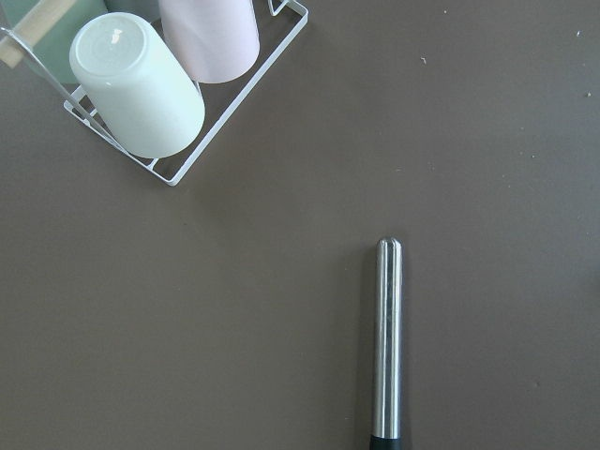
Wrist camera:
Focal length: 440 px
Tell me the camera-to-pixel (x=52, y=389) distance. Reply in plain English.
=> The range from the camera to pixel (x=52, y=389) is 15.1 inches.
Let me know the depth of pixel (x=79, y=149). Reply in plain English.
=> In camera coordinates, pixel (x=79, y=149) has a depth of 16.7 inches.
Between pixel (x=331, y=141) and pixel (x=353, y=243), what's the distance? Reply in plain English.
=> The Euclidean distance from pixel (x=331, y=141) to pixel (x=353, y=243) measures 4.1 inches.
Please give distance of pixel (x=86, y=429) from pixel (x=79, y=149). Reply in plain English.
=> The Euclidean distance from pixel (x=86, y=429) to pixel (x=79, y=149) measures 10.2 inches.
